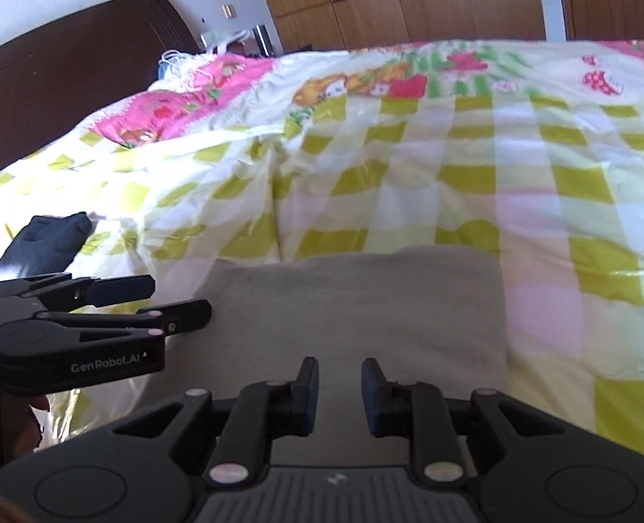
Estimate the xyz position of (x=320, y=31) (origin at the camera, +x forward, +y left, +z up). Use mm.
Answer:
(2043, 24, 1504)

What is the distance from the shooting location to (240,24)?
1.808m

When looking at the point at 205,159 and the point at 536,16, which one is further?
the point at 536,16

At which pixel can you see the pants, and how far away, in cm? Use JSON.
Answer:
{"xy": [356, 304], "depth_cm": 21.3}

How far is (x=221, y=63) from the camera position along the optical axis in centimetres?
120.1

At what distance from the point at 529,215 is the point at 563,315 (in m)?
0.103

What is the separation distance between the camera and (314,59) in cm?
111.7

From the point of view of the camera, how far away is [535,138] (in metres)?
0.347

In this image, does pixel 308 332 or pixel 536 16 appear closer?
pixel 308 332

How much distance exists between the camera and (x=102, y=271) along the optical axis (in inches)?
16.32

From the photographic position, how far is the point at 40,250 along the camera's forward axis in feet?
1.511

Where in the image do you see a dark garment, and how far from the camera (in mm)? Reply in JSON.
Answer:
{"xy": [47, 240], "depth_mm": 476}

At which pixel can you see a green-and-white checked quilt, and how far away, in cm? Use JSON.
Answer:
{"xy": [586, 186], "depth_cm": 26.6}

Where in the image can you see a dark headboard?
(47, 74)

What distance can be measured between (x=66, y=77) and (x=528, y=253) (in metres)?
1.327

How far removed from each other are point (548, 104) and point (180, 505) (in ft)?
1.864

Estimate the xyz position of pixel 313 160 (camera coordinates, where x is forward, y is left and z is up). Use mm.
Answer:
(451, 11, 128)

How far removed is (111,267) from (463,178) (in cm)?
41.9

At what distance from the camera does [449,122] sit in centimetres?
43.4

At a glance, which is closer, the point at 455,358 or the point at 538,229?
the point at 455,358

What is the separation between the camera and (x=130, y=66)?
3.581 ft
